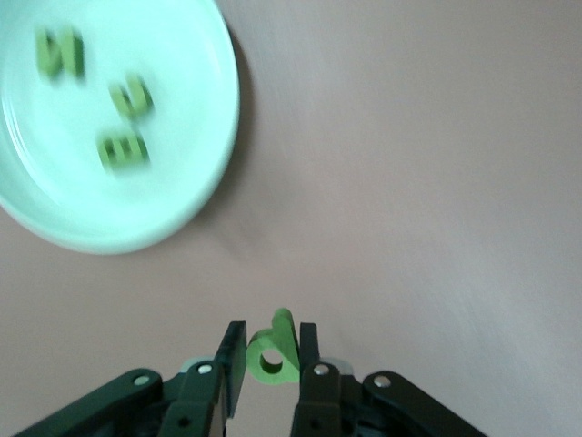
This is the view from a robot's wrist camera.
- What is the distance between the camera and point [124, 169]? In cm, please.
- Roughly 24.7 centimetres from the viewpoint.
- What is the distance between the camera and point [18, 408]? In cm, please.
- Roughly 29.4 centimetres from the viewpoint.
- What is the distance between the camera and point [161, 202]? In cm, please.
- Roughly 23.9 centimetres from the viewpoint.
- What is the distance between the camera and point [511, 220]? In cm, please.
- Roughly 22.5 centimetres from the viewpoint.
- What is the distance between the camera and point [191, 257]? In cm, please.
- Roughly 25.6 centimetres from the viewpoint.
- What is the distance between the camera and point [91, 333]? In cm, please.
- Roughly 27.6 centimetres from the viewpoint.
